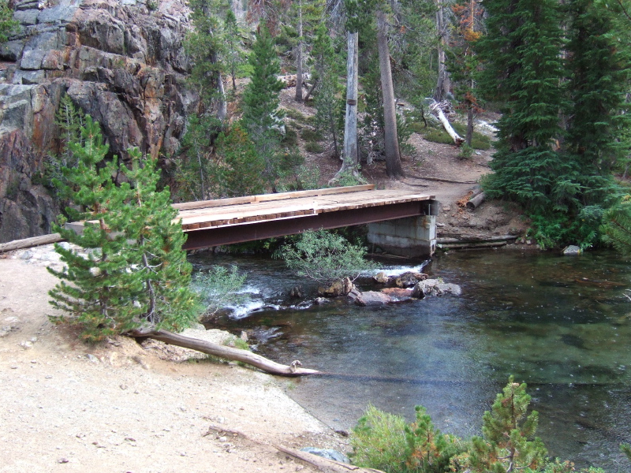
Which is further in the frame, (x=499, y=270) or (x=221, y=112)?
(x=221, y=112)

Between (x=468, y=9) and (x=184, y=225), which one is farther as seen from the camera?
(x=468, y=9)

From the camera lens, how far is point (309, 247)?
55.2 ft

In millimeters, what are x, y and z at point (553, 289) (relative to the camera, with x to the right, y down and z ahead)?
(7182, 1607, 15823)

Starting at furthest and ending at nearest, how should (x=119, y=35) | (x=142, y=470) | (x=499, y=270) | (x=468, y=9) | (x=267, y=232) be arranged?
(x=468, y=9) > (x=119, y=35) > (x=499, y=270) > (x=267, y=232) > (x=142, y=470)

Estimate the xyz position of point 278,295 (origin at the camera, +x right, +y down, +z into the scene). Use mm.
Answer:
(-1125, 1771, 16041)

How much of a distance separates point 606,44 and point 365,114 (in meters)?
13.7

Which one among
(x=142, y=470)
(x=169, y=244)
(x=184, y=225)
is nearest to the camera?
(x=142, y=470)

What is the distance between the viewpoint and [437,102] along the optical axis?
125 feet

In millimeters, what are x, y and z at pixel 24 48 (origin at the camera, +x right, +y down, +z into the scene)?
(-11458, -7403, 21243)

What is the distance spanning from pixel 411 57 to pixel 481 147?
913cm

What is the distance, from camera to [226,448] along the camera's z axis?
5.98 meters

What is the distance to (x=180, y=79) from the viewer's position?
25139 millimetres

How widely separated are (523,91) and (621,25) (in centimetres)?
1707

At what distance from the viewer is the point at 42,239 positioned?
11730 millimetres

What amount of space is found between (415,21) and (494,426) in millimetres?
25263

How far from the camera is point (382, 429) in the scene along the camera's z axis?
6.05 m

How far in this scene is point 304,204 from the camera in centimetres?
1649

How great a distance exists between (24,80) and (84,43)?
294 cm

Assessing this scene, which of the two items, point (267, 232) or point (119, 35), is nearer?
point (267, 232)

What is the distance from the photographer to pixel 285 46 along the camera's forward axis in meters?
47.9

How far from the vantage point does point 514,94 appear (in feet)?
72.1

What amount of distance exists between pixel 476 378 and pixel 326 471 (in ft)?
17.7
